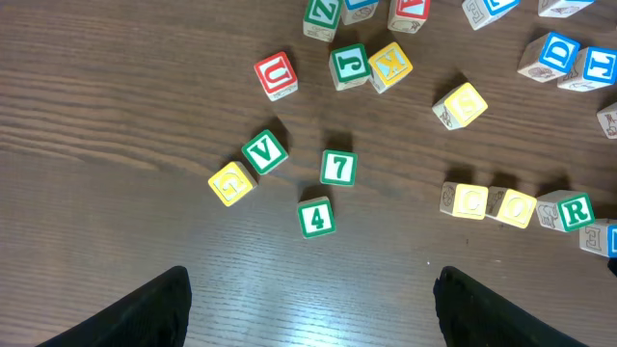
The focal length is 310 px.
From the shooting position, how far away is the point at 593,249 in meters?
0.303

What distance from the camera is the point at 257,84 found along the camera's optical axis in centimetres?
30.8

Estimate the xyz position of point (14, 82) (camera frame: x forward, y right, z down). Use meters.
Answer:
(0.305, -0.291, -0.090)

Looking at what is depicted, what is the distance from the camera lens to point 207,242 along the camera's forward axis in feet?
1.023

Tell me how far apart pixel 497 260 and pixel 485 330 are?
29.7 cm

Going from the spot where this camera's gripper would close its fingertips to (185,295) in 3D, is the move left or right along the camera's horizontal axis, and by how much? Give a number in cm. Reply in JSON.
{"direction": "left", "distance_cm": 3.7}

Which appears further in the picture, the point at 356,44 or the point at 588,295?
the point at 588,295

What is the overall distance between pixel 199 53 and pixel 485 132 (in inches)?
11.60

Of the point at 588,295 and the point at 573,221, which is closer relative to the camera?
the point at 573,221

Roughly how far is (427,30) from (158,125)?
0.925 feet

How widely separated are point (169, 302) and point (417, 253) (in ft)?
0.909

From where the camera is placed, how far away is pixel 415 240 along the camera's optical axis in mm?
314

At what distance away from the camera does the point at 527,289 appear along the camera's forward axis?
0.317 metres

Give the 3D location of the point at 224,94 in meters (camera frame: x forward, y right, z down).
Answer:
(0.308, -0.085, -0.078)

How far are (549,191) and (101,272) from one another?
45.9 centimetres

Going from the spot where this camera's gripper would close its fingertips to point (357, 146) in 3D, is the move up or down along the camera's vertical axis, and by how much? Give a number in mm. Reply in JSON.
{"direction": "up", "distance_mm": 61}

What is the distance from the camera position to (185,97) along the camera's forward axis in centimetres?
30.7

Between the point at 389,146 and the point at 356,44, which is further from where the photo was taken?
the point at 389,146

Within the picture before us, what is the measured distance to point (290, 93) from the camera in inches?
12.12

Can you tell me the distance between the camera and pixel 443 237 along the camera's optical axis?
315mm

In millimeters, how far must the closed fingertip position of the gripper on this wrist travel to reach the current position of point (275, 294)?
238

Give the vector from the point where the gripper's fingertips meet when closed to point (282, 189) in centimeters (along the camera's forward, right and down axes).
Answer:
(21.6, -2.7, -1.8)

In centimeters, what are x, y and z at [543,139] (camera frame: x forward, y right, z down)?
(31.2, 23.4, -3.5)

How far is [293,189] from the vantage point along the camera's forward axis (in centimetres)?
31.1

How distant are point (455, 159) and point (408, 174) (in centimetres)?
5.0
